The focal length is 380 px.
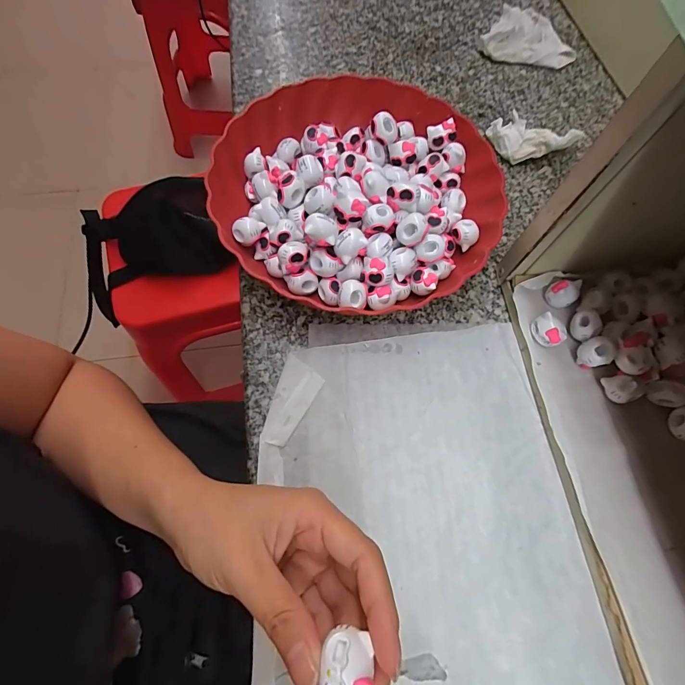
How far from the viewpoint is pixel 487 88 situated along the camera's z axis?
1.482ft

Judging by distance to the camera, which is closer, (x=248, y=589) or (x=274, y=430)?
(x=248, y=589)

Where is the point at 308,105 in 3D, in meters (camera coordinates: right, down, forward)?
(-0.034, -0.235, 0.376)

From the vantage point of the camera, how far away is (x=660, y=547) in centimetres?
25.6

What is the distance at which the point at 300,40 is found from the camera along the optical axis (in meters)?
0.466

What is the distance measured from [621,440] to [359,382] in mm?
198

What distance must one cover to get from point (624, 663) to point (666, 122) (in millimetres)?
307

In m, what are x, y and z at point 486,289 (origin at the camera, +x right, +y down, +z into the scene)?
(0.130, -0.047, 0.342)

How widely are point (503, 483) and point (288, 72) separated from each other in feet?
1.600

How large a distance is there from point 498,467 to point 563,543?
0.207ft

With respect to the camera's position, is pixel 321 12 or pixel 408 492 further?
pixel 321 12

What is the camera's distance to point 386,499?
0.267 m

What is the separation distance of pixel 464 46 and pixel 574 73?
0.457ft

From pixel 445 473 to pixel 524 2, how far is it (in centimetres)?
64.9

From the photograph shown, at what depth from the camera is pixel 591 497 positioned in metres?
0.260

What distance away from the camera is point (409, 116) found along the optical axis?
378 mm

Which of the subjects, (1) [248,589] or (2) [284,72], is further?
(2) [284,72]

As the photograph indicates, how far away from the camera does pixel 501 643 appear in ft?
0.791

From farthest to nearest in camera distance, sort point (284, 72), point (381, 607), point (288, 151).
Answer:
1. point (284, 72)
2. point (288, 151)
3. point (381, 607)

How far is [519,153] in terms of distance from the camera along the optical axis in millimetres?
394

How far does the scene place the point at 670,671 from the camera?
0.750ft

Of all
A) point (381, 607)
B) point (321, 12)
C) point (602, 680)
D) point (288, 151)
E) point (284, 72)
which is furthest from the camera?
point (321, 12)

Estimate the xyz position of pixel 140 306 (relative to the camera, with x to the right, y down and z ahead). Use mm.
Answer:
(-319, -57, 599)
